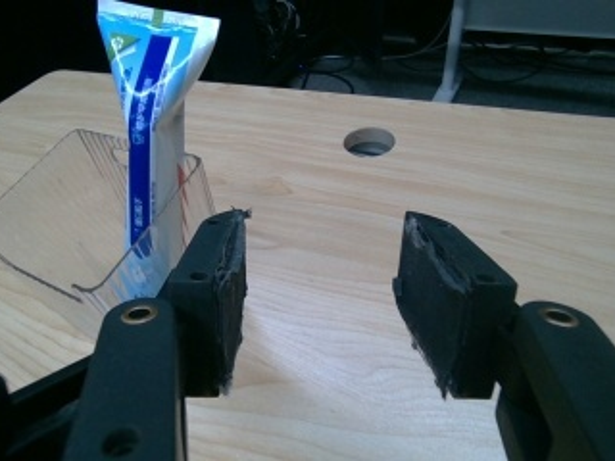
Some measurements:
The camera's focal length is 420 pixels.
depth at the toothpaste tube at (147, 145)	0.186 m
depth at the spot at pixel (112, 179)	0.277 m
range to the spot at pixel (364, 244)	0.320 m
